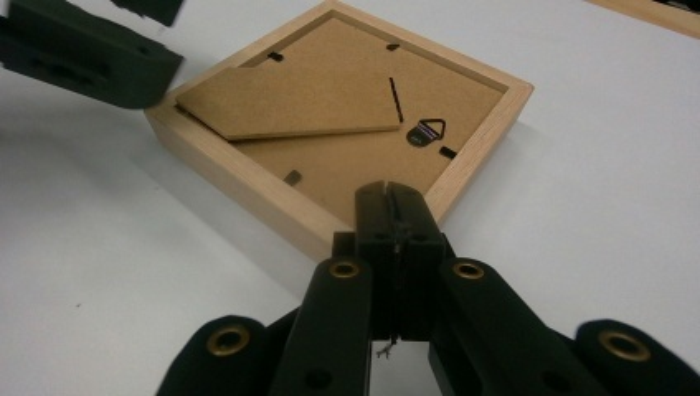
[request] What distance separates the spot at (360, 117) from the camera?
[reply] 14.5 centimetres.
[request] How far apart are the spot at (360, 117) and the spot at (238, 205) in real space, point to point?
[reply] 6.4 centimetres.
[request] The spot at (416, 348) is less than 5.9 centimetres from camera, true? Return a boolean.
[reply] False
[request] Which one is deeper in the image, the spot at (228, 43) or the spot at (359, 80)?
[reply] The spot at (228, 43).
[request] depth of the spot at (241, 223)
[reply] 15.1 centimetres.
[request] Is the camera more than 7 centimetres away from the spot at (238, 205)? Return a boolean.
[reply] True
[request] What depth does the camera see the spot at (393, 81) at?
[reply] 16.3 centimetres.
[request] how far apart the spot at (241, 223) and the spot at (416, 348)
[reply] 8.4 centimetres.
